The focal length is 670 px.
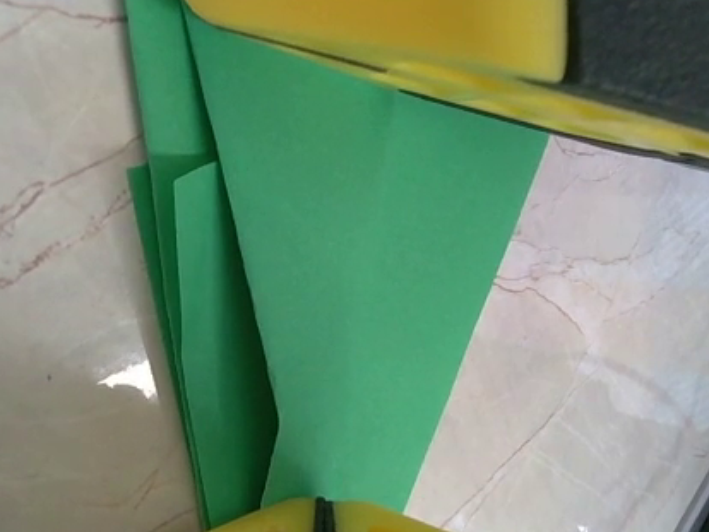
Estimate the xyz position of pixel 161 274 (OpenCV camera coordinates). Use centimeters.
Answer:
(-2.2, 0.1, 7.5)

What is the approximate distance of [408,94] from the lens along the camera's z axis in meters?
0.102

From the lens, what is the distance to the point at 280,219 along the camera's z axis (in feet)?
0.287

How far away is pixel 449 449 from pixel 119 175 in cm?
8.1

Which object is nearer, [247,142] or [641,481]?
[247,142]

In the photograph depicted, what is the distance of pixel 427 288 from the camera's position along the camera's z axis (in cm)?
11.3

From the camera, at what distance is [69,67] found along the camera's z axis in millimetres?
65

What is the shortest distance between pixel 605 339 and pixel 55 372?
0.141 m

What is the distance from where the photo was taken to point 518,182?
127mm

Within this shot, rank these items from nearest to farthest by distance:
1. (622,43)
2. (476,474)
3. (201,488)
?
(622,43)
(201,488)
(476,474)

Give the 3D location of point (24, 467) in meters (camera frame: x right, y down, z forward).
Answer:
(-0.033, 0.020, 0.065)

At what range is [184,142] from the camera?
0.075 meters

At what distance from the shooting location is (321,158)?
3.60 inches

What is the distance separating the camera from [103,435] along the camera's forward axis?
7.2 centimetres

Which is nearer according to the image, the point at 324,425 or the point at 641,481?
the point at 324,425

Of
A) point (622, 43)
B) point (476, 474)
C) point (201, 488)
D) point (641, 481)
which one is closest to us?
point (622, 43)

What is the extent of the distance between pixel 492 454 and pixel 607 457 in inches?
2.45

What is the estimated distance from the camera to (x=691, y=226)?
8.44 inches

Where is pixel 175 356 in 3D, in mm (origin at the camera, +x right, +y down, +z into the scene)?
(-21, 11, 77)

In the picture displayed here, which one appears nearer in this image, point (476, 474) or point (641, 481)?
point (476, 474)

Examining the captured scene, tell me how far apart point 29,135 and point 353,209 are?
0.046m

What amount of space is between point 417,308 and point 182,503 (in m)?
0.049

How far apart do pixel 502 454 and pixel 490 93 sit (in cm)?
9.2
